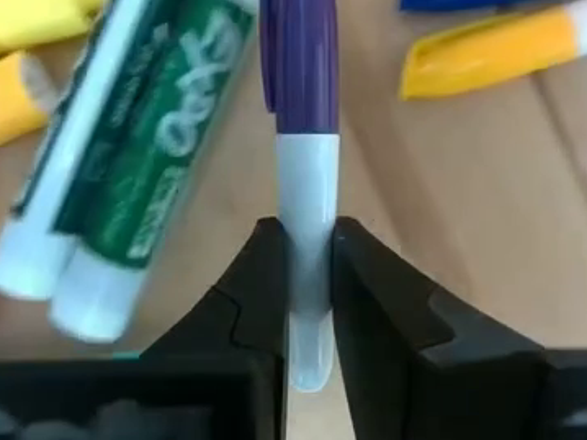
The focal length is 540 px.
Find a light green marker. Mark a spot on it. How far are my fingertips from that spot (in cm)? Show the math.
Where the fingertips would meet: pixel (320, 251), depth: about 10.9 cm
Light green marker: pixel (133, 203), depth: about 11.5 cm
Ahead = object depth - fingertip depth = 11.5 - 10.9 = 0.6 cm
Right of the fingertips: about -4.0 cm
Down from the fingertips: about -0.9 cm
Distance = sqrt(ahead^2 + right^2 + down^2) = sqrt(0.6^2 + (-4.0)^2 + (-0.9)^2) = 4.1 cm
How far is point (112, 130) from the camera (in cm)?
11.7
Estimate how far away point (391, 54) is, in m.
0.13
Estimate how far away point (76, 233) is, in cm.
11.8
